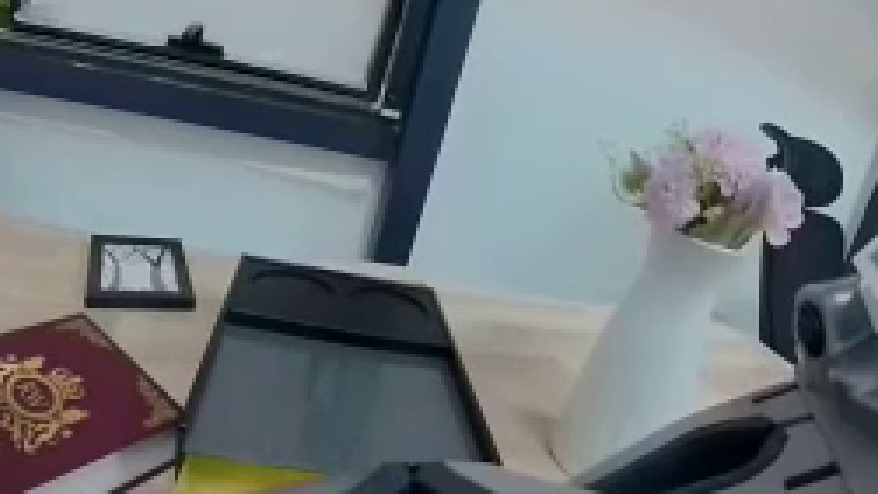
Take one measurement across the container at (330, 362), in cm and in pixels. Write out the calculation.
True size ≈ 21.2 cm
Edges: (205, 353), (474, 395)
Apparent size = √((474 − 205)² + (395 − 353)²) = 272 px
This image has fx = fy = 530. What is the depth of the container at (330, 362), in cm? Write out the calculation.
Depth = focal length × true size / apparent size = 530 × 21.2 / 272 = 41.3 cm
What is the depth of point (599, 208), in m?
1.248
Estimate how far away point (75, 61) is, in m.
0.842
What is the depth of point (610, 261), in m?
1.308
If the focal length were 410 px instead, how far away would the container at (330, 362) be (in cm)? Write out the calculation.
Depth = focal length × true size / apparent size = 410 × 21.2 / 272 = 32.0 cm
